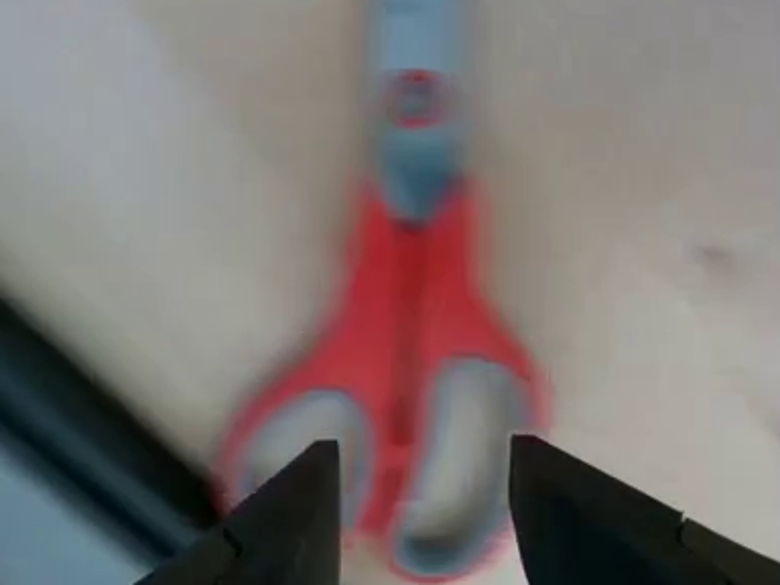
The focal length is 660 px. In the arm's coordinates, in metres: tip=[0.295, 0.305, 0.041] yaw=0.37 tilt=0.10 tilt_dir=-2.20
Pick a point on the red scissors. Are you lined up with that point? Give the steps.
Red scissors: at (415, 340)
Going straight down, the gripper lands at: (419, 361)
Offset right in the image: about 0.000 m
Offset up in the image: about 0.005 m
Image right, in the arm's axes = (cos(yaw), sin(yaw)) = (cos(0.37), sin(0.37)) = (0.932, 0.362)
Image up, in the arm's axes = (-sin(yaw), cos(yaw)) = (-0.362, 0.932)
Move = offset right * image right + offset up * image up = 0.000 * (0.932, 0.362) + 0.005 * (-0.362, 0.932) = (-0.002, 0.005) m
Target = tip + move = (0.295, 0.305) + (-0.002, 0.005) = (0.293, 0.310) m
Length of the move = sqrt((-0.002)^2 + 0.005^2) = 0.005 m
Lined up (within 0.02 m)? 0.005 < 0.02, so yes
